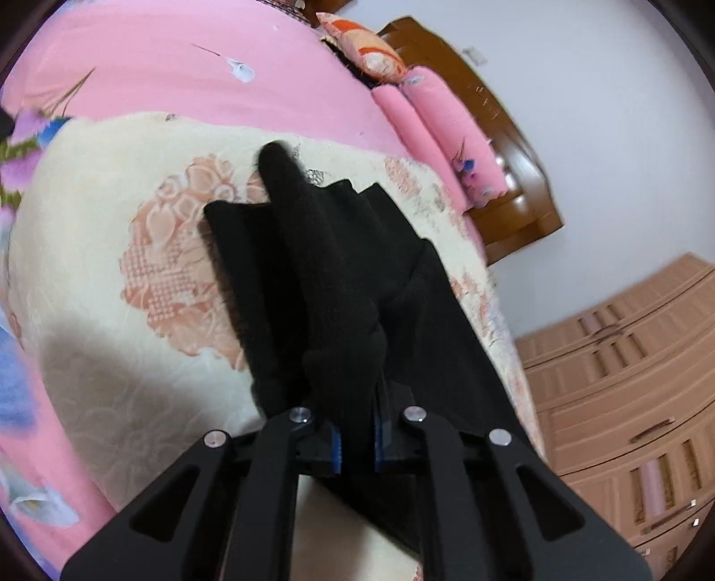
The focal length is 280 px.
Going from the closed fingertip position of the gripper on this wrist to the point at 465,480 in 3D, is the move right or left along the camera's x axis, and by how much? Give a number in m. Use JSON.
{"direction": "right", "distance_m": 0.026}

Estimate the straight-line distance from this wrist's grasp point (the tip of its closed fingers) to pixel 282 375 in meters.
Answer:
0.042

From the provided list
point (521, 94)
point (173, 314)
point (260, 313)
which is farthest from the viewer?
point (521, 94)

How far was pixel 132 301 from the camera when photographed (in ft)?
0.233

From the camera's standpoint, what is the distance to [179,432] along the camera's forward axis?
0.069m

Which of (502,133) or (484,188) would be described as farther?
(502,133)

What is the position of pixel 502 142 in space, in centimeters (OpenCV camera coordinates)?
(87.5, -90.8, 129.1)

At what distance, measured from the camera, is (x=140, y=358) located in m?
0.068

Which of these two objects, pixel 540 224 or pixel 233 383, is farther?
pixel 540 224

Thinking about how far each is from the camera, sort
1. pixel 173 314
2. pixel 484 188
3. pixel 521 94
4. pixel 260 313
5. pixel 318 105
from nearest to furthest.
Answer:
pixel 173 314 < pixel 260 313 < pixel 318 105 < pixel 484 188 < pixel 521 94

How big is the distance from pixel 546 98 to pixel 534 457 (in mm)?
2029

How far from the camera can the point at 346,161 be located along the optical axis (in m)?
0.238

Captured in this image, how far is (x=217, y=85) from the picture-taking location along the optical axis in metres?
0.277

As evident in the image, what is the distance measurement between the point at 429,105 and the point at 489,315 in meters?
0.923

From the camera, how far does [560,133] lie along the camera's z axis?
1145mm

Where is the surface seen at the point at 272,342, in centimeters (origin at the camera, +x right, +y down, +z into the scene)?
(-3.3, 1.8, 10.3)

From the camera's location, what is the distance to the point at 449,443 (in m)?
0.063

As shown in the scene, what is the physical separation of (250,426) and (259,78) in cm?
53.9

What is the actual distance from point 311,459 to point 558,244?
1922 mm

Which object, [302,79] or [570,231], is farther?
[570,231]

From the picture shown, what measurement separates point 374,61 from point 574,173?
1349mm

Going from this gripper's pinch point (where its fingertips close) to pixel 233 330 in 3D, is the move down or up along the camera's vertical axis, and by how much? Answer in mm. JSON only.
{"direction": "up", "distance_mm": 21}

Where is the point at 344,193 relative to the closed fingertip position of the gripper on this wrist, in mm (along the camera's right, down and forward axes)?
(-8, -107, 57)

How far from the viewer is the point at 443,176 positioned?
0.980 meters

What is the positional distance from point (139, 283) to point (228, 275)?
0.122ft

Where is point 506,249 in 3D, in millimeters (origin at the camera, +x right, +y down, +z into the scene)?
(934, -281, 1514)

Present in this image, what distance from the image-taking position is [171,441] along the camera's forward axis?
0.065 m
